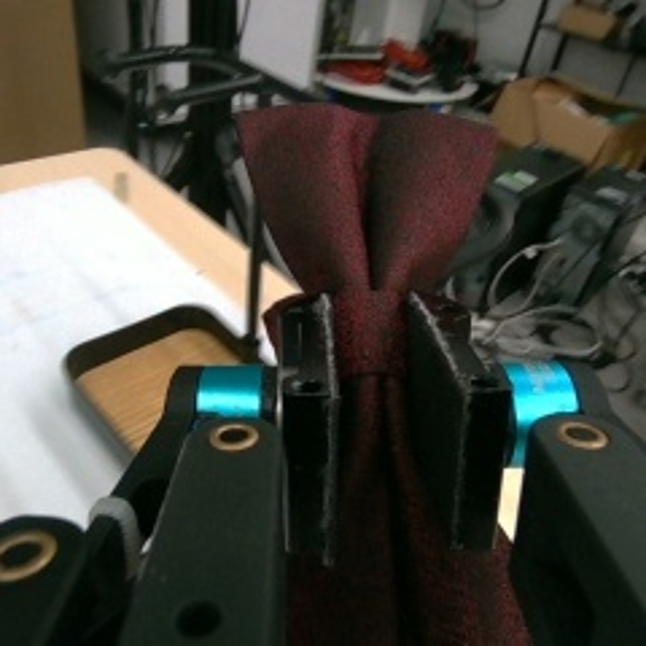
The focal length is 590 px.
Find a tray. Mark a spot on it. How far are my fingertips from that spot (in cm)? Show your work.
Where the fingertips would meet: pixel (355, 356), depth ~ 11.2 cm
Tray: pixel (146, 378), depth ~ 35.5 cm
Ahead = object depth - fingertip depth = 35.5 - 11.2 = 24.3 cm
Right of the fingertips ~ -10.7 cm
Down from the fingertips ~ 2.7 cm
Total distance = sqrt(ahead**2 + right**2 + down**2) = sqrt(24.3**2 + (-10.7)**2 + 2.7**2) = 26.7 cm
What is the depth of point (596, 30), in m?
2.531
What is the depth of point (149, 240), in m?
0.492
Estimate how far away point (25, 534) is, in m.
0.057
